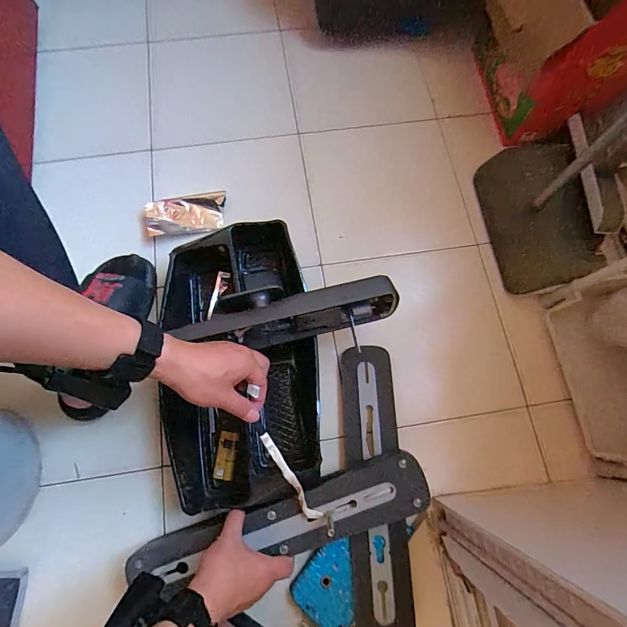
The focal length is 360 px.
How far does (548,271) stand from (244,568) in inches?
26.18

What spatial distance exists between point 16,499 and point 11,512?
2.0 cm

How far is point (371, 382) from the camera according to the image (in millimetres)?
580

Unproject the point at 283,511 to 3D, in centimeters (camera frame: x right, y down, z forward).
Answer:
(-3.9, 25.8, 46.4)

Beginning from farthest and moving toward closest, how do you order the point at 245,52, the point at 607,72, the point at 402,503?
the point at 245,52
the point at 607,72
the point at 402,503

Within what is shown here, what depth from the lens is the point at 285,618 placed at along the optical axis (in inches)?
19.40

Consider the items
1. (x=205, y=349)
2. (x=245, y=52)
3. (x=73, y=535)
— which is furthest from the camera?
(x=245, y=52)

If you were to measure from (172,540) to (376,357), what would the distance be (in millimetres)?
390

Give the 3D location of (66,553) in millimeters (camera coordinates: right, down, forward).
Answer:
(-353, 342, 508)

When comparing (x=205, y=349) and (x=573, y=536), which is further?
(x=573, y=536)

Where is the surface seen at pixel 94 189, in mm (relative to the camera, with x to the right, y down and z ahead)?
(-507, -288, 826)

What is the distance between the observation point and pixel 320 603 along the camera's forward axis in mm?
487

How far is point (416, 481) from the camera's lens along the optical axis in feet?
1.515

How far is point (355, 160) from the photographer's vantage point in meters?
0.748

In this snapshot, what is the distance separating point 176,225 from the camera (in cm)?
63.1

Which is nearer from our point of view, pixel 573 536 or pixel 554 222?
pixel 573 536

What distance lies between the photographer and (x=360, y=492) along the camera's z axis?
1.527 ft

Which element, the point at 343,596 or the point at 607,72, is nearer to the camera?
the point at 343,596

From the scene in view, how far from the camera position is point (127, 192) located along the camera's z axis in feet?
2.667

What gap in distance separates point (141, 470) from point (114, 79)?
2.886 feet

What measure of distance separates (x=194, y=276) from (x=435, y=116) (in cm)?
58.8

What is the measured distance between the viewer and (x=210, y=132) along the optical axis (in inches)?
36.42

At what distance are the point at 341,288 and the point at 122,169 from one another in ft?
1.998
